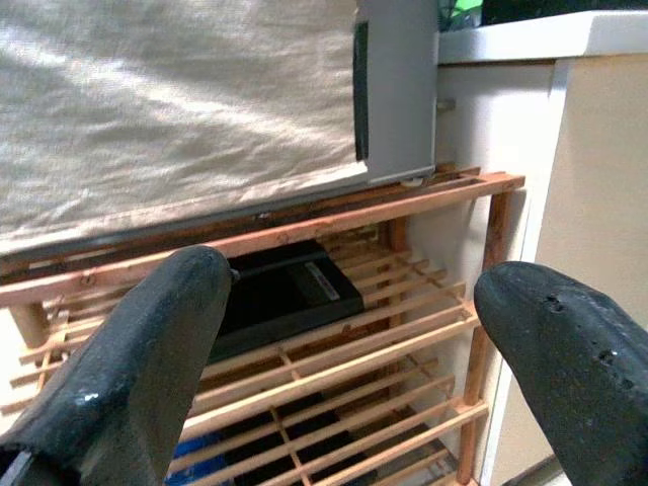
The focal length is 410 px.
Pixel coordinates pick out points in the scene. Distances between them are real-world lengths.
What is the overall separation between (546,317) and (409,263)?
67.5cm

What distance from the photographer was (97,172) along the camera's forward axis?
0.314 metres

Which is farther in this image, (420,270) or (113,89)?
(420,270)

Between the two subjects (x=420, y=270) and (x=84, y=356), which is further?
(x=420, y=270)

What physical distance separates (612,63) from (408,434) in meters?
0.634

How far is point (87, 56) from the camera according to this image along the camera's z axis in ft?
0.939

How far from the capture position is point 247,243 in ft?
1.225

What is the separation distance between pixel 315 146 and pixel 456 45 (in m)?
0.300

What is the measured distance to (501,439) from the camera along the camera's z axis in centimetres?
70.4

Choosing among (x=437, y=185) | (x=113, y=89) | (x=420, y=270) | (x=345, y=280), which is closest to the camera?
(x=113, y=89)

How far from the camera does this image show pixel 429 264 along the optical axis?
72.8cm

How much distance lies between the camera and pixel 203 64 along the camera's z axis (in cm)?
31.8

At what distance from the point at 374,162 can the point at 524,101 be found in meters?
0.220

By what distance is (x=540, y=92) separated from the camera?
0.471m

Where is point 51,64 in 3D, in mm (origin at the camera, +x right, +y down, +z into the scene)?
(-188, -120, 280)

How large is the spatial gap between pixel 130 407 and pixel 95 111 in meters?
0.304

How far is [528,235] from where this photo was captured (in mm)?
527

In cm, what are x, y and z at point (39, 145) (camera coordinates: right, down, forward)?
(-20.5, -6.8, 29.4)

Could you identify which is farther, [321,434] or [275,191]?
[321,434]

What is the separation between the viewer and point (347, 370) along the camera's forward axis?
19.71 inches

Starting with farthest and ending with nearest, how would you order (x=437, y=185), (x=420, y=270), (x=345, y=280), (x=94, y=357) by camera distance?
(x=420, y=270) → (x=345, y=280) → (x=437, y=185) → (x=94, y=357)

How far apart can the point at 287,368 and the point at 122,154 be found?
0.303 m

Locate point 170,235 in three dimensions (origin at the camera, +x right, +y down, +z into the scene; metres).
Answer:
(-0.137, -0.003, 0.366)
